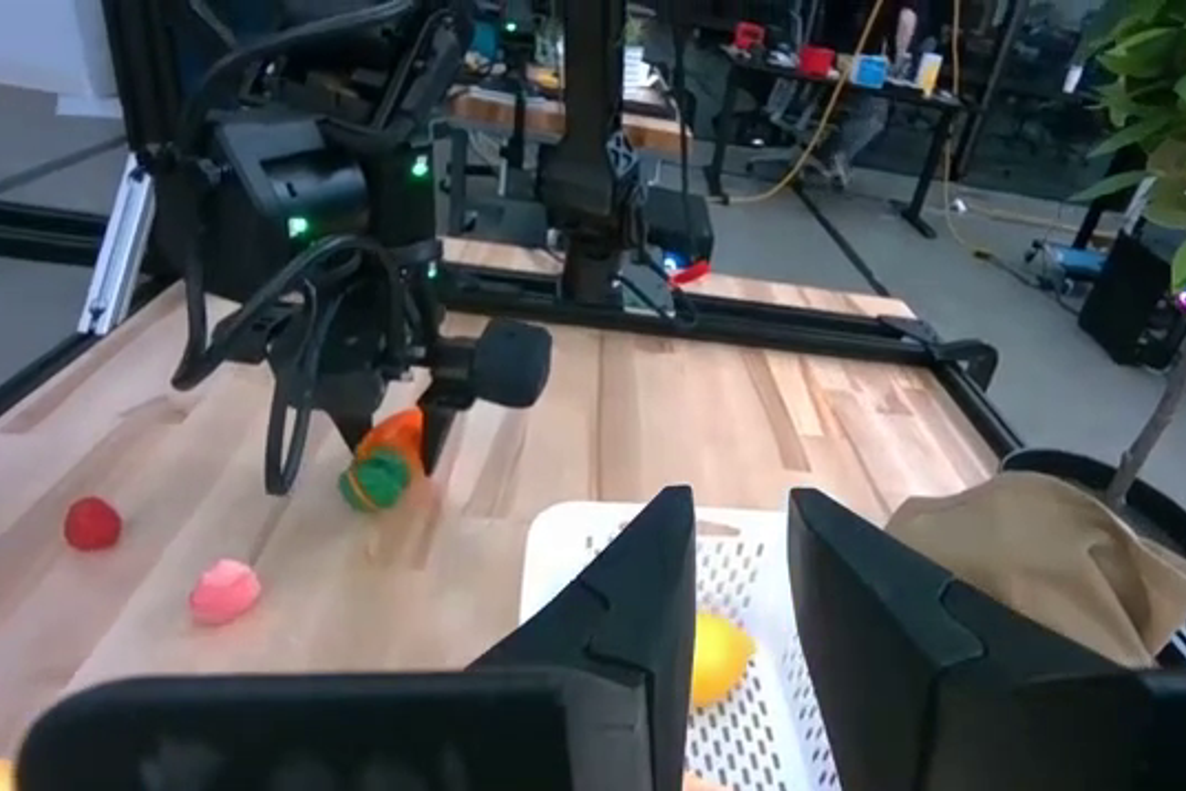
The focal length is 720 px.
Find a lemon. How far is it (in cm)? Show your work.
Location: (721, 641)
Edges: (718, 699), (725, 620)
Size in pixels = sqrt((725 - 718)^2 + (699 - 620)^2) = 79 px
Actual size ≈ 3.7 cm
Depth = focal length * actual size / size in pixels = 720 * 3.7 / 79 = 33.7 cm
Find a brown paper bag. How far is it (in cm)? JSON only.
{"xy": [1025, 538], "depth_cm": 36.4}
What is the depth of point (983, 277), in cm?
412.0
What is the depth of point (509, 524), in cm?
44.5
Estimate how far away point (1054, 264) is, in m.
4.21
